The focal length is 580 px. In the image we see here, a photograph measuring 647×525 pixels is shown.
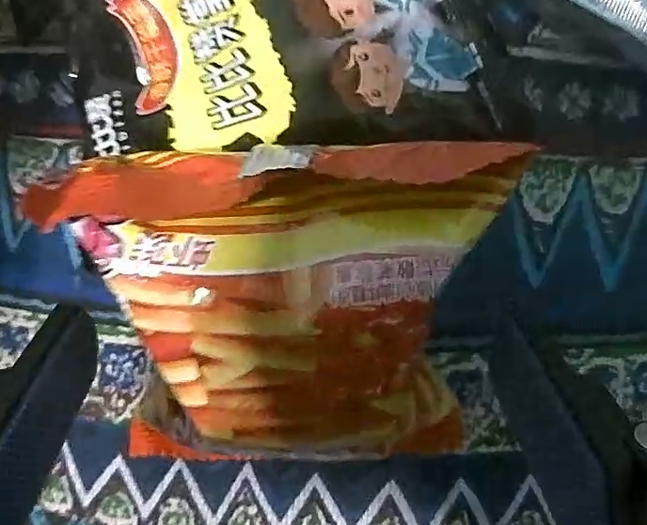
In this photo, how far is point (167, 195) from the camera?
8.7 cm

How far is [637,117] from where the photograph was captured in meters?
0.140

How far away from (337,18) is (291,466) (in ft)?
0.357

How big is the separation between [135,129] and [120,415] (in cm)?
7.6

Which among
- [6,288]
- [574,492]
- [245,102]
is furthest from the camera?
[6,288]

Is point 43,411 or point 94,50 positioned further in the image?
point 94,50

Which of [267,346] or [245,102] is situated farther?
[245,102]

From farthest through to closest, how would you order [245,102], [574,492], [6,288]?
[6,288], [245,102], [574,492]

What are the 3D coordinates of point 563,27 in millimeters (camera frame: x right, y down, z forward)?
(67, -62, 141)

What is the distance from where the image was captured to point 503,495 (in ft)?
0.457

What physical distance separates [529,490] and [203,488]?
0.084 metres

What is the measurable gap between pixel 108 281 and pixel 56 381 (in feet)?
0.073

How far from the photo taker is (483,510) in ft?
0.455

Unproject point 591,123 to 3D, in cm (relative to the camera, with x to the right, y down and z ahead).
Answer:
(7.3, -3.5, 14.1)

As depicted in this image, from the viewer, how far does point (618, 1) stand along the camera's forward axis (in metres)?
0.109

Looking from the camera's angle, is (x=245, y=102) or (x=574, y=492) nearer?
(x=574, y=492)

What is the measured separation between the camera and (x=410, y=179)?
0.084m

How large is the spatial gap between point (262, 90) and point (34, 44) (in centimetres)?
8.6

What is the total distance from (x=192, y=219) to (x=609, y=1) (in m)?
0.101

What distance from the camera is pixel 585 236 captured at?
142 millimetres

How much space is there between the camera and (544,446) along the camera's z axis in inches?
3.43

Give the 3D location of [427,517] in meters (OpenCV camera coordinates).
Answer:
(0.027, 0.067, 0.139)

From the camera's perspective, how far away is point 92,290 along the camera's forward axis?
5.89 inches
